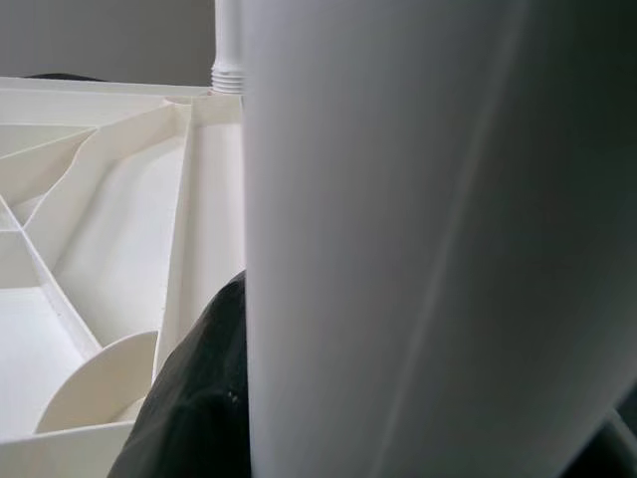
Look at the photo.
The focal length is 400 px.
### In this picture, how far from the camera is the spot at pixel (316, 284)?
0.061 m

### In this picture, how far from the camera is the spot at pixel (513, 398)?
0.064 m

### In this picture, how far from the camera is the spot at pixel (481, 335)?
0.058 m

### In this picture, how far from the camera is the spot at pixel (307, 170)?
0.055 m

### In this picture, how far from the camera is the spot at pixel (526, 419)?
0.066 m

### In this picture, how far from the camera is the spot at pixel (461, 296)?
0.056 m

